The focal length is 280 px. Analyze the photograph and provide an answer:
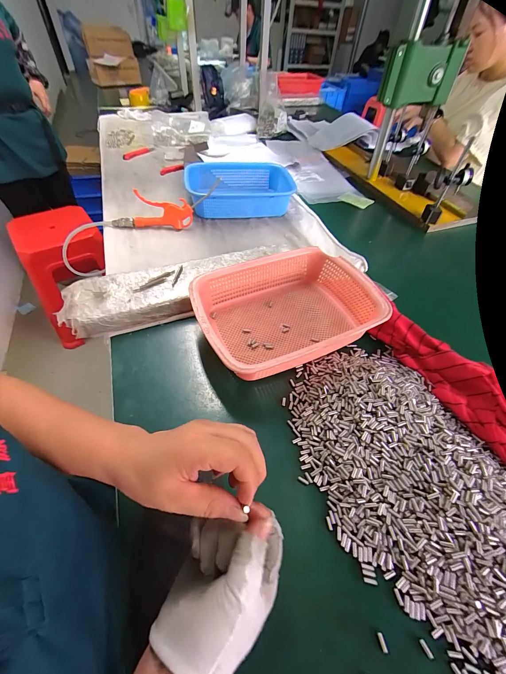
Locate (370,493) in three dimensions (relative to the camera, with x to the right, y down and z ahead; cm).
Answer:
(13.9, 18.5, 33.1)

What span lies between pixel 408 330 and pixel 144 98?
5.539 feet

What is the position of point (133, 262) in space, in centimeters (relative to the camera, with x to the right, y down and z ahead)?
(-26.9, -16.8, 63.3)

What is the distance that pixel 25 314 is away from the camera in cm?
144.4

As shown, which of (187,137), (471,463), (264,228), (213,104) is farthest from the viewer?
(213,104)

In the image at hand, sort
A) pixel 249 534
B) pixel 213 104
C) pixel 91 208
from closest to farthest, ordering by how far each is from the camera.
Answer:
pixel 249 534 < pixel 213 104 < pixel 91 208

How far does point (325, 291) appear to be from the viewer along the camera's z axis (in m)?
0.57

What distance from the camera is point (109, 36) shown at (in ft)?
5.44

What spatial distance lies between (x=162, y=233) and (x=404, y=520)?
0.70 meters

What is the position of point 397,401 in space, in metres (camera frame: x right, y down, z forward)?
(0.201, 0.090, 0.392)

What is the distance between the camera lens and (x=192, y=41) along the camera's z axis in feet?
3.96

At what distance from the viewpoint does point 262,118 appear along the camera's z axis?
3.888ft

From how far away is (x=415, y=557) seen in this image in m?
0.29

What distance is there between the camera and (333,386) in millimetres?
417

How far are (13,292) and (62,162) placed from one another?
0.66 meters

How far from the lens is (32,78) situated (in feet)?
3.57

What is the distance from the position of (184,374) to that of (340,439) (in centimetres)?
24.4

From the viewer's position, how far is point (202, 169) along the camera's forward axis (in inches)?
31.36

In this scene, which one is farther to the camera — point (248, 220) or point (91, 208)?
point (91, 208)

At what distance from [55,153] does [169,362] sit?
130.6 cm

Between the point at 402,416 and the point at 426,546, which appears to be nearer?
the point at 426,546

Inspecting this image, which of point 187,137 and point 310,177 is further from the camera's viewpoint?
point 187,137

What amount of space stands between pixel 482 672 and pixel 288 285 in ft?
1.76
